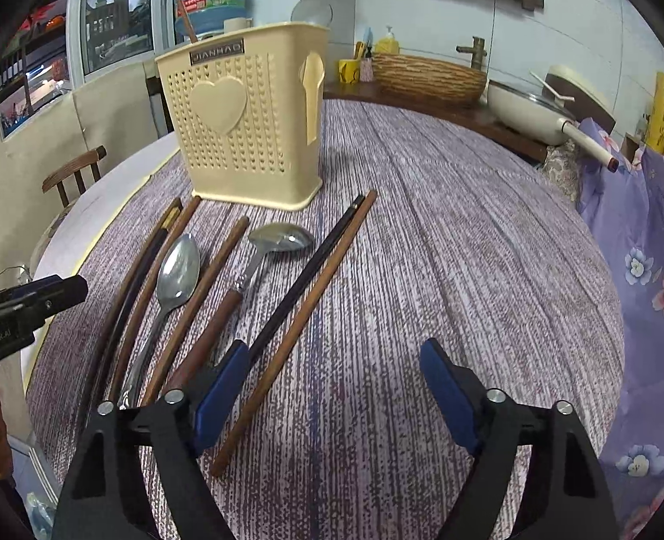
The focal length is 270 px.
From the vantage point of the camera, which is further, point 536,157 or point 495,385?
point 536,157

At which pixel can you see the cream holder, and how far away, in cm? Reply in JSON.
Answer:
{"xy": [247, 118], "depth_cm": 17.0}

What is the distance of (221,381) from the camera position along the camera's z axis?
3.16 inches

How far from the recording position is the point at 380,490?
0.087 metres

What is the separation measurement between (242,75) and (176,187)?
0.179m

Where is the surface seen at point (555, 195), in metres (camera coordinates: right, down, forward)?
(0.339, -0.113, 0.285)

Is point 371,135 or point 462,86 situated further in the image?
point 462,86

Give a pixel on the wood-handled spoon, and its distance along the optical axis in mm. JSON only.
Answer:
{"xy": [264, 252], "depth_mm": 183}

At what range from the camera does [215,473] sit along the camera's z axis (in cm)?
8.9

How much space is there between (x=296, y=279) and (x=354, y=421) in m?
0.095

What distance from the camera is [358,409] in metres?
0.116

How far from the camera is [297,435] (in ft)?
0.349

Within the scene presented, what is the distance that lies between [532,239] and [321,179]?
22.5 centimetres

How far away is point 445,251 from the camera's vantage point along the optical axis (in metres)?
0.192

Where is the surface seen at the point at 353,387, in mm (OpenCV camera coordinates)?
(11, 59, 124)

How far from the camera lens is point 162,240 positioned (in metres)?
0.199

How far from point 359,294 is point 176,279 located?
0.120 meters

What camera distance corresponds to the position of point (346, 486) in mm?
89

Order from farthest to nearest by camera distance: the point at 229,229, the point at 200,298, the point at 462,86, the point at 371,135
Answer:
the point at 462,86
the point at 371,135
the point at 229,229
the point at 200,298
